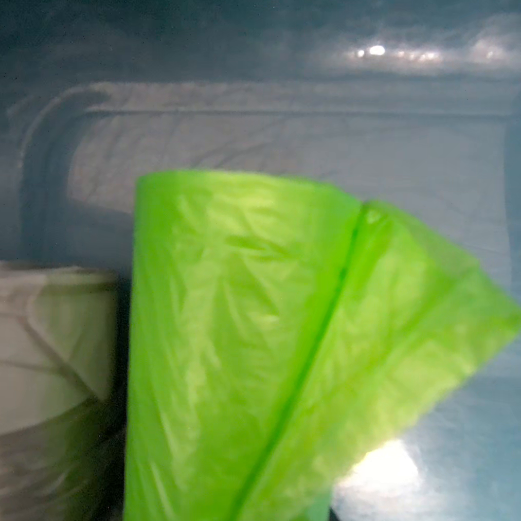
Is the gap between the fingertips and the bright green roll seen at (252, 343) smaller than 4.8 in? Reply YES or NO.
YES
